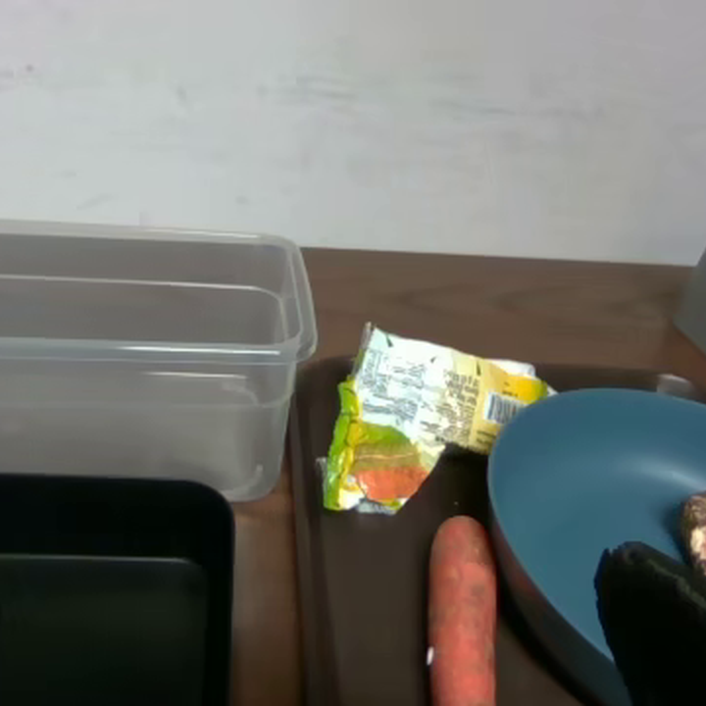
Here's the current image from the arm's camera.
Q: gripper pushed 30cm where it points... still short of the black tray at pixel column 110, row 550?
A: No.
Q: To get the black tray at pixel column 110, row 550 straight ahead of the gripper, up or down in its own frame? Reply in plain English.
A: The gripper should go down.
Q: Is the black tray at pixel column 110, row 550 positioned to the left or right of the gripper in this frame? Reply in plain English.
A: Hmm, left.
